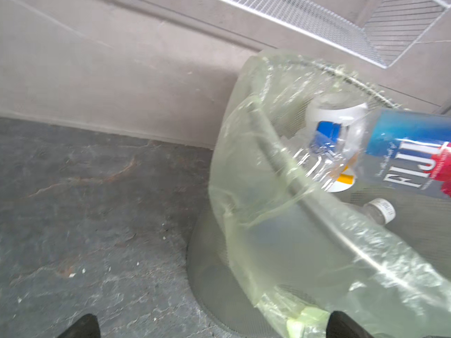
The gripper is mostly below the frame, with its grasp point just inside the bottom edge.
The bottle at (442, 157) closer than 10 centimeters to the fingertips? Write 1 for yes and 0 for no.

0

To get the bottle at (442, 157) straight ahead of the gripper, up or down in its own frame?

up

